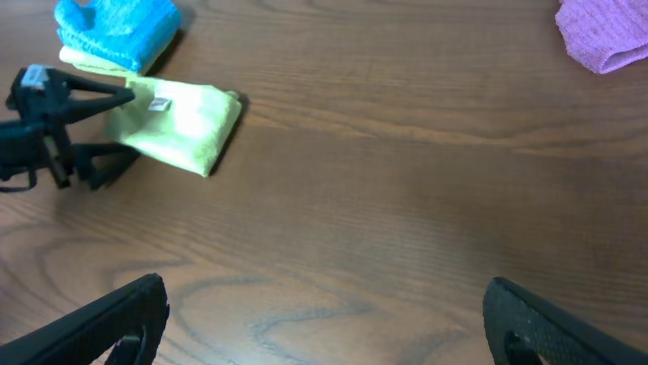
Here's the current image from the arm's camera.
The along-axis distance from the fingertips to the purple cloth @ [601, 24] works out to 31 centimetres.
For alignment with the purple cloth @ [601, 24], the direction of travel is right.
